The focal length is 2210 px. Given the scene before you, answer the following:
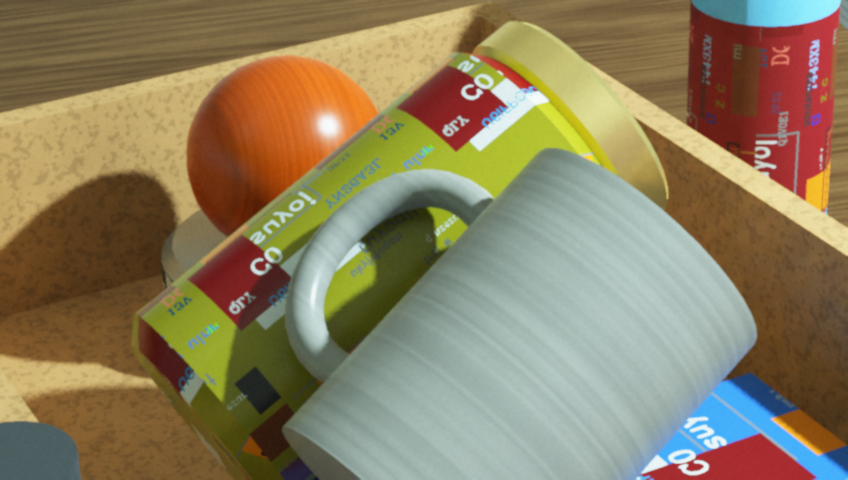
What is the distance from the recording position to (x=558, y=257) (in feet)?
1.681

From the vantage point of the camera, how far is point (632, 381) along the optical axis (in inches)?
20.09

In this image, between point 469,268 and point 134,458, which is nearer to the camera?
point 469,268

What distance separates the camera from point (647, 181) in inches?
23.66

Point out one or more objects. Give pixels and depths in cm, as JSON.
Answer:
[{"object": "ball", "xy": [268, 133], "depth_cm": 69.8}]

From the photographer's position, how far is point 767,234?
68.7 centimetres

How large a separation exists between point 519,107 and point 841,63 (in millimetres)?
409

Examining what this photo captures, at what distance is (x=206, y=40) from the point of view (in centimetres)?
100.6

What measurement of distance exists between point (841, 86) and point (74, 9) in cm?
36.1

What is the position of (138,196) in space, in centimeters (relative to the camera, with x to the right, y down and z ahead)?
(-10.2, -1.5, 78.6)

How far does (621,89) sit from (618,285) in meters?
0.261

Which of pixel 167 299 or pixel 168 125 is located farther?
pixel 168 125

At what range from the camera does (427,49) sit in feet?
2.688

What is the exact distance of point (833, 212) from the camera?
83.9 cm

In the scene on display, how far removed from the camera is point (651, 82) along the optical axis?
95.1 centimetres

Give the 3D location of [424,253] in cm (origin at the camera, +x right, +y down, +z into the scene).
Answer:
(0.0, 0.4, 57.6)

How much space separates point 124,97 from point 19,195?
5.0 cm

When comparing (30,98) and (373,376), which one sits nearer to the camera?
(373,376)
